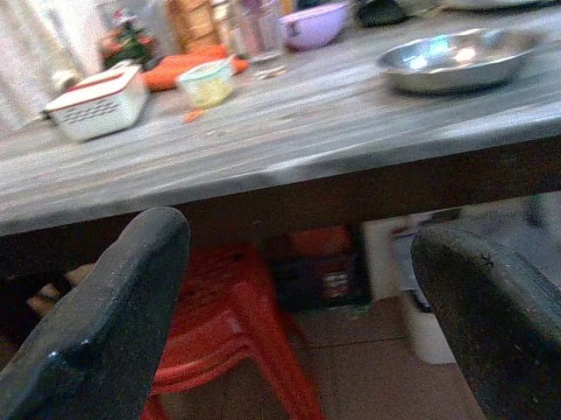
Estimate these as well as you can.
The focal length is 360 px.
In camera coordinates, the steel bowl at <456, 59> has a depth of 0.387 meters.
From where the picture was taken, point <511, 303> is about 0.065 meters away.
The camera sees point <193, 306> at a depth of 0.548 meters.
